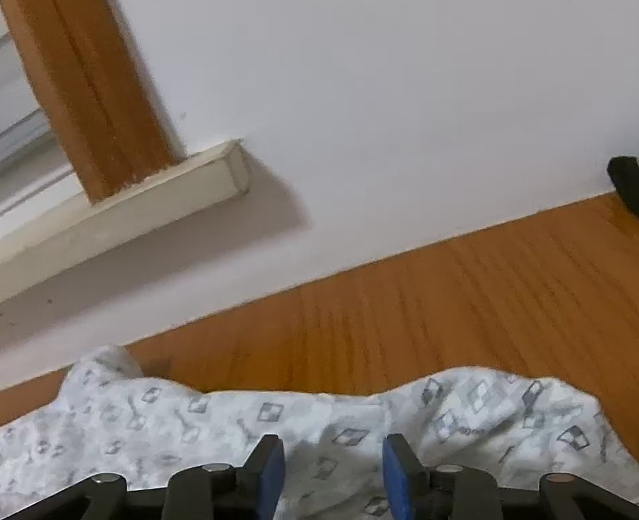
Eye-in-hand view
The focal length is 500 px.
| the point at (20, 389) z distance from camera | 14.9 inches |
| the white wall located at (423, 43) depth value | 11.3 inches |
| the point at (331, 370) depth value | 10.5 inches |
